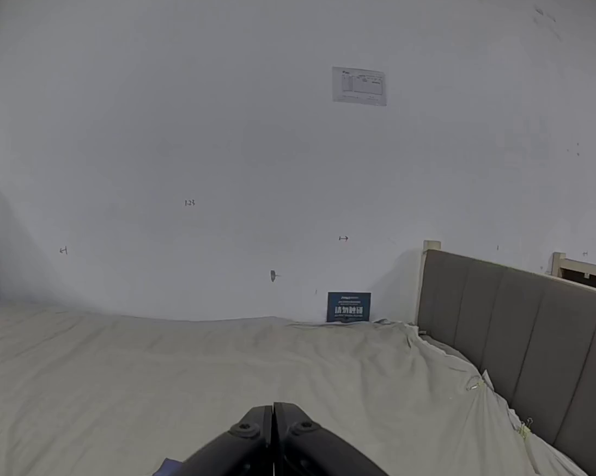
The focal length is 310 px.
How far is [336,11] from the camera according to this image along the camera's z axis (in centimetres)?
117.2

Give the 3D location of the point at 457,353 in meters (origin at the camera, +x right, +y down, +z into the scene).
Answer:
(0.443, 0.304, 0.740)

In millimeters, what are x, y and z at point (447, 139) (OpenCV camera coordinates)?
(652, -442, 1226)

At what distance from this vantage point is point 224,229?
120.1 centimetres

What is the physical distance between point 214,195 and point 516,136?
4.729 ft

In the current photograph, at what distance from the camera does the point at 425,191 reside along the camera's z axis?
1.232 m

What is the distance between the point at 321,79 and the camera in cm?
118.8

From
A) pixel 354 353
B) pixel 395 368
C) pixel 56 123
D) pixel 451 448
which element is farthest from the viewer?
pixel 56 123

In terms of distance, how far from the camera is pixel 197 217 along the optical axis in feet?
3.911

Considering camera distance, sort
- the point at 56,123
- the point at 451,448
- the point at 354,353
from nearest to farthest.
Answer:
1. the point at 451,448
2. the point at 354,353
3. the point at 56,123

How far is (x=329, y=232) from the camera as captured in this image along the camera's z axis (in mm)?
1222

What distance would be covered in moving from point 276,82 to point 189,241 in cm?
74.1

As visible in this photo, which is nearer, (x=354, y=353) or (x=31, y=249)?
(x=354, y=353)

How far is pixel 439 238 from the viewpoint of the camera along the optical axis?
4.081ft

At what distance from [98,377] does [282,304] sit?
0.759 metres

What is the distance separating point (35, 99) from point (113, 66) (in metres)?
0.495

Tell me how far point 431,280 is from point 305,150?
685 mm

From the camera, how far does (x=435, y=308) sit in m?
0.977

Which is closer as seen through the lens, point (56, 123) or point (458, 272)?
point (458, 272)

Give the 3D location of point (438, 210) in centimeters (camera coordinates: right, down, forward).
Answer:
(59.6, -12.8, 123.8)

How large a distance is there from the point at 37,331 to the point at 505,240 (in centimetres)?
198.8

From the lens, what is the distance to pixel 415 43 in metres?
1.197

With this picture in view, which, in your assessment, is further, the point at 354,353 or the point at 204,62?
the point at 204,62
